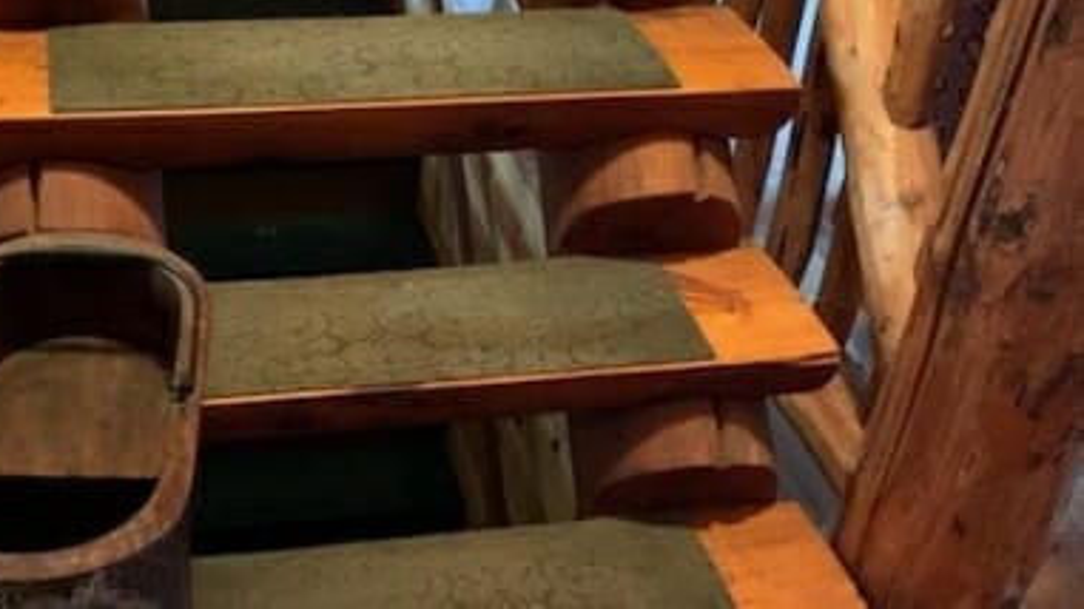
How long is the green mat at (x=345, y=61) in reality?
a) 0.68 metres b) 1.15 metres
a) 0.68 metres
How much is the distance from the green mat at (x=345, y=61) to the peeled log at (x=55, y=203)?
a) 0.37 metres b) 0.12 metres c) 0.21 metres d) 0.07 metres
a) 0.37 metres
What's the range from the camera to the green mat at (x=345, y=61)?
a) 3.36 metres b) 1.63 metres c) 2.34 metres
c) 2.34 metres
